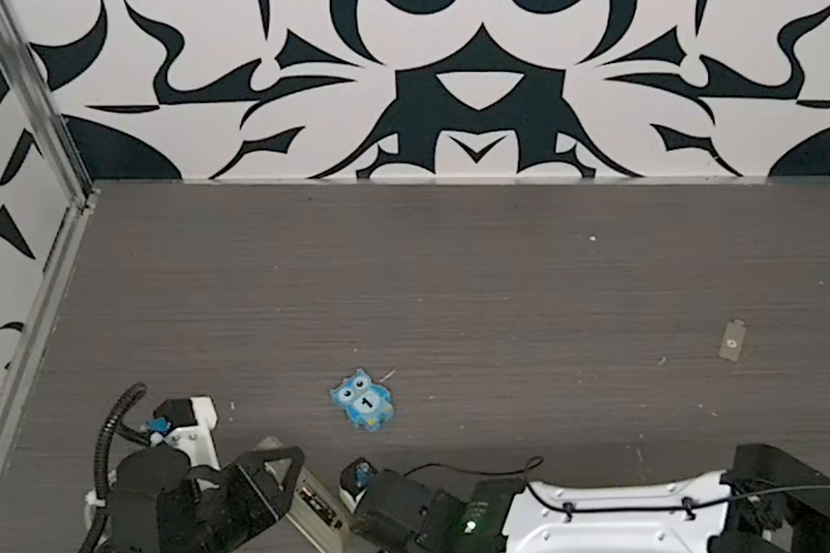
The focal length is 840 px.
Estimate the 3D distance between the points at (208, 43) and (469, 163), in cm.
40.2
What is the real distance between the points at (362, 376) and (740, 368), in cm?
46.4
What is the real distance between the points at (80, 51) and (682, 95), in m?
0.811
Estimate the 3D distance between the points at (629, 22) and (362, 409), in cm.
59.4
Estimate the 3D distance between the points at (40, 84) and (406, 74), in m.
0.490
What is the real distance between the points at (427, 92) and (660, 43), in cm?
31.4
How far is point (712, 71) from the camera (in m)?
1.143
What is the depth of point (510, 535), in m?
0.610
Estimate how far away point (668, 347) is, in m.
1.060
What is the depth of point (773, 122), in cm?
119.5
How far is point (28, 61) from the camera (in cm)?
108.5
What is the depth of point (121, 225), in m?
1.235
